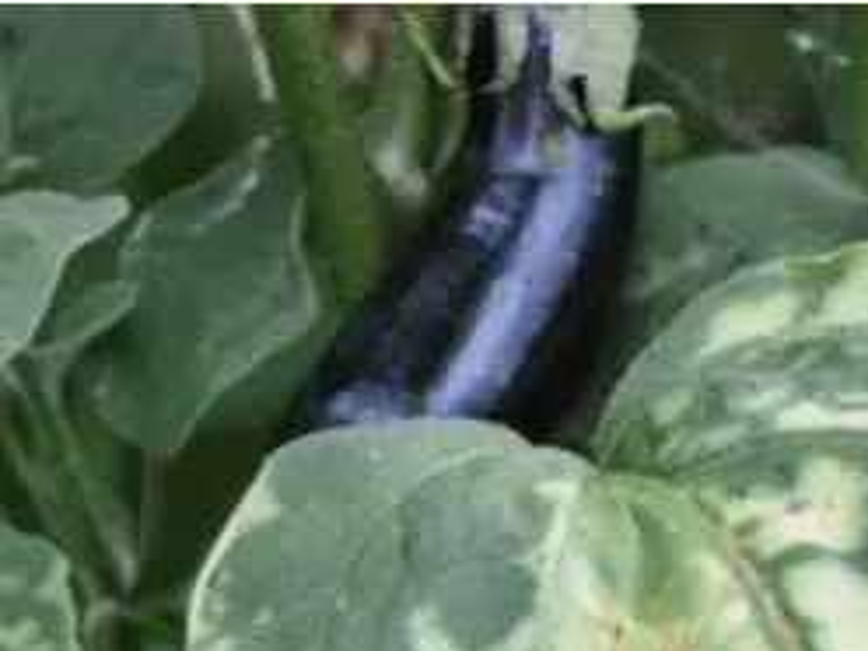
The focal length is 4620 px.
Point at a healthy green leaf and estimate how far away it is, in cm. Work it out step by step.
Location: (208, 295)
Edge pixels: (134, 439), (285, 145)
Size in pixels = √((285 - 134)² + (439 - 145)²) = 331 px
Real size ≈ 9.0 cm
Depth = focal length × real size / size in pixels = 4620 × 9.0 / 331 = 125.6 cm
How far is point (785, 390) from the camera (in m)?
1.063
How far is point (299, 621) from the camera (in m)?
1.024
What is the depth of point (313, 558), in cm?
103.2
